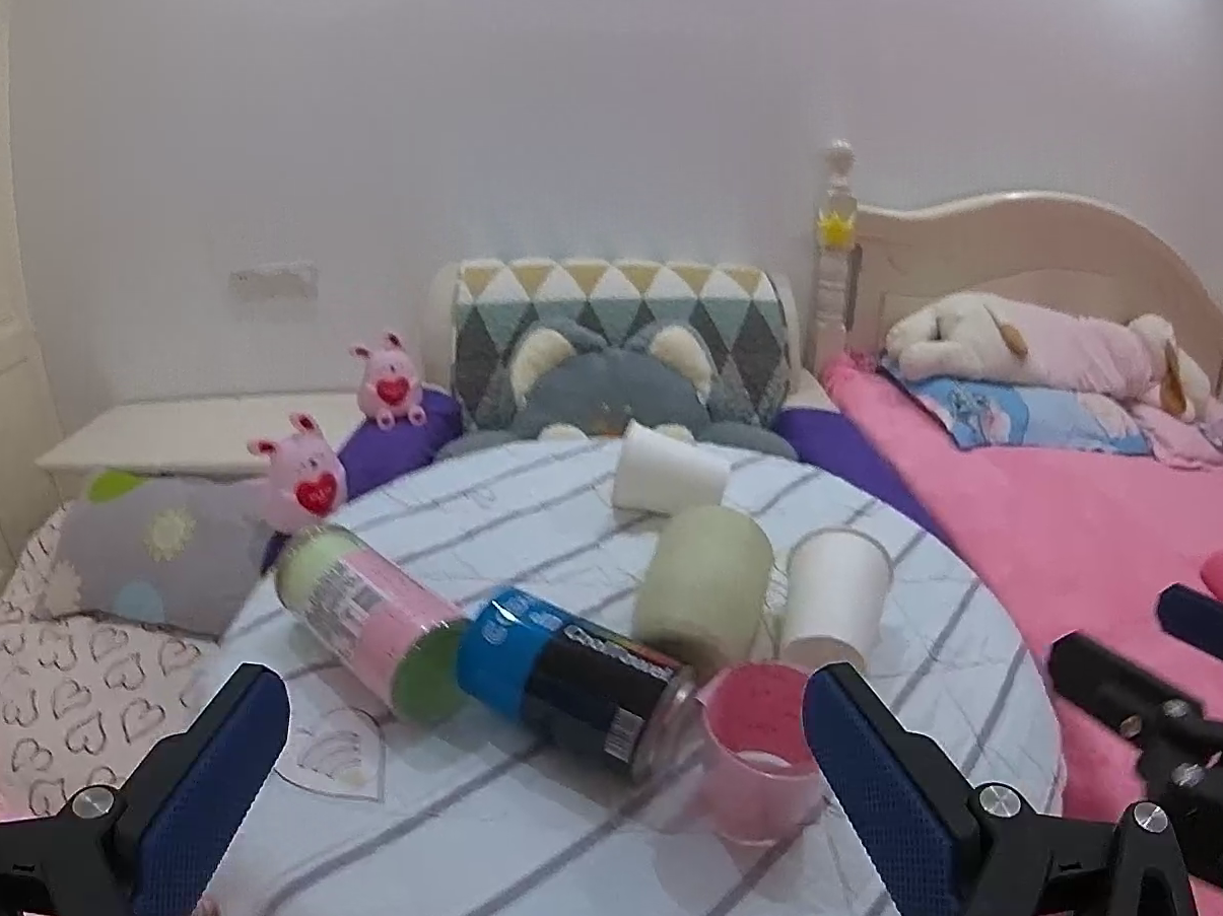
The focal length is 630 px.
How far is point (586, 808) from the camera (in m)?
0.269
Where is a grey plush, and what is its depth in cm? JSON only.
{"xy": [603, 386], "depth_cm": 105.5}
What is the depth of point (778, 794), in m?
0.222
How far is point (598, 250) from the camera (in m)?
1.272
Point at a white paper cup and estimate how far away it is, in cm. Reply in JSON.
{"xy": [839, 574], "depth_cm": 33.0}
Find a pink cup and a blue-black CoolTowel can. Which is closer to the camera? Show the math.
Pink cup: pixel (760, 776), depth ≈ 21.9 cm
Blue-black CoolTowel can: pixel (608, 698), depth ≈ 27.0 cm
Comparison: 21.9 < 27.0
Closer to the camera: pink cup
